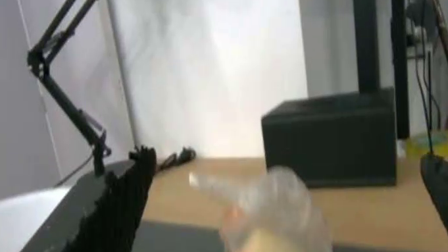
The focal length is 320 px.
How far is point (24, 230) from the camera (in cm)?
36.2
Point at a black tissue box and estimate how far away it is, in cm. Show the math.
Pixel: (335, 140)
Opposite edges: (264, 142), (395, 136)
Span in the image = √((395 - 264)² + (142 - 136)²) = 131 px
Physical span ≈ 19.6 cm
Distance from the camera = focal length × physical span / span in the image = 320 × 19.6 / 131 = 47.9 cm
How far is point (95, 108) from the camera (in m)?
0.94
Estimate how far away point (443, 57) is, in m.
2.42
